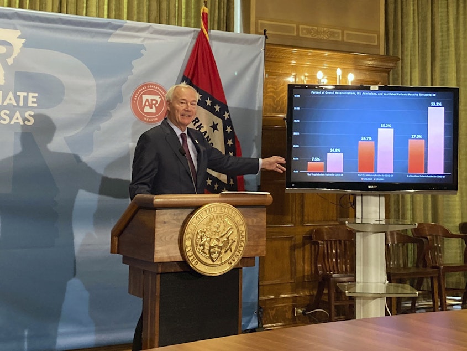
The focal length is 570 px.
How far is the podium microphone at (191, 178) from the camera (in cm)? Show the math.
Edge pixels: (181, 146), (194, 193)
Physical size parallel to the image plane ~ 26.9 cm
Apparent size = sqrt((194 - 181)**2 + (193 - 146)**2) = 49 px
Distance from the camera = focal length * physical size / apparent size = 570 * 26.9 / 49 = 312.9 cm
